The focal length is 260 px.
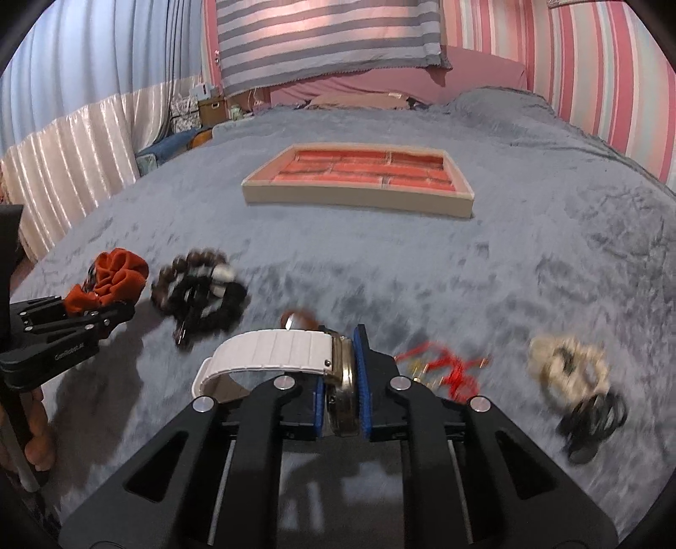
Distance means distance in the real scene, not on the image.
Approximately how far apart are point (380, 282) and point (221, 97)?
7.967ft

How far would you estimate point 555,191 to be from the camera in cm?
35.6

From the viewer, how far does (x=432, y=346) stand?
0.585 feet

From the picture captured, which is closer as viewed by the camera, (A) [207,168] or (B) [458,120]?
(A) [207,168]

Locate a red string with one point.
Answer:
(454,371)

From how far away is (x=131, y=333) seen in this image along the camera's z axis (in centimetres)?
18.6

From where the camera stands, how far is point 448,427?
60 millimetres

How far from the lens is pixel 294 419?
0.209 feet

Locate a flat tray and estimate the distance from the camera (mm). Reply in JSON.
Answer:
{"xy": [359, 198], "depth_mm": 335}

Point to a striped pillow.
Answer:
[330,38]

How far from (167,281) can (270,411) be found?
23.9cm

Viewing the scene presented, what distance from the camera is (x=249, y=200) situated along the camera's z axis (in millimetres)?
370

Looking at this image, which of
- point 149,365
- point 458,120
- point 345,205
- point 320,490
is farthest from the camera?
point 458,120

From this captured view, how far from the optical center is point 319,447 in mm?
127

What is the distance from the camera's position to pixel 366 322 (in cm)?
20.1

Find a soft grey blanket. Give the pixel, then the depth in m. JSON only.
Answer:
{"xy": [527, 262], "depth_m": 0.235}

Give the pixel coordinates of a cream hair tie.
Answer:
(566,367)

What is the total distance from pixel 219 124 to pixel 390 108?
1341mm

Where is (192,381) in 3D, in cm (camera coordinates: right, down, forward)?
(-10.6, 8.2, 15.6)

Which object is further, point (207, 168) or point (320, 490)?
point (207, 168)

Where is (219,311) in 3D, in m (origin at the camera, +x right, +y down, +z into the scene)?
(-0.093, 0.034, 0.189)

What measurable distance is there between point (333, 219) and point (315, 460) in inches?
10.35
